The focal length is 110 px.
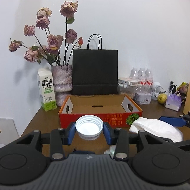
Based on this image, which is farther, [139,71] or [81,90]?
[139,71]

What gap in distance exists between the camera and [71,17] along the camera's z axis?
0.366m

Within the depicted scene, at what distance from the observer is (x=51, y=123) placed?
444 millimetres

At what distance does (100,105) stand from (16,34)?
77.7cm

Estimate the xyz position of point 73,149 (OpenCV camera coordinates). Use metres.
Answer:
(-0.064, 0.169, 0.305)

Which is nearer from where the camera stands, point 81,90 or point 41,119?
point 41,119

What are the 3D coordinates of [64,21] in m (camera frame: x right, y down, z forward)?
(-0.189, -0.481, 0.575)

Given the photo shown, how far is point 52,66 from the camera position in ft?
1.816

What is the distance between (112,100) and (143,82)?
28.2 centimetres

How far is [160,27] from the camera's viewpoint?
643mm

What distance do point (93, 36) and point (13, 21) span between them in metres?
0.632

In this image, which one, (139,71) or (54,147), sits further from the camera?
(139,71)

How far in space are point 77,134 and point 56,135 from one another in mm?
312

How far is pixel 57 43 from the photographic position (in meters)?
0.431

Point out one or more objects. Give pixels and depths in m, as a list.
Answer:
- white lid (89, 126): 0.145 m

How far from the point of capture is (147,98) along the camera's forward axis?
25.64 inches

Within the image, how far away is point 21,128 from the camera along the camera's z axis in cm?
75.2

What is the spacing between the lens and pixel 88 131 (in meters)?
0.139
